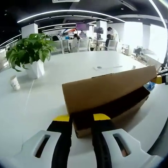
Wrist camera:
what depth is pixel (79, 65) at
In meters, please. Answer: Its depth is about 0.59 meters.
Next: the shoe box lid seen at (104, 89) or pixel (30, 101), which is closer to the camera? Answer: The shoe box lid seen at (104, 89) is closest.
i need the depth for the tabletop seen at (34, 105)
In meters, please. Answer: That's 0.27 meters.
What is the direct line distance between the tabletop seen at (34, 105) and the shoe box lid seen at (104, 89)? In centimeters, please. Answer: It's about 31 centimeters.
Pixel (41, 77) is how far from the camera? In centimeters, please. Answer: 45 centimeters from the camera.
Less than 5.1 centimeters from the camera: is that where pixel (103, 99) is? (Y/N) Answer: N
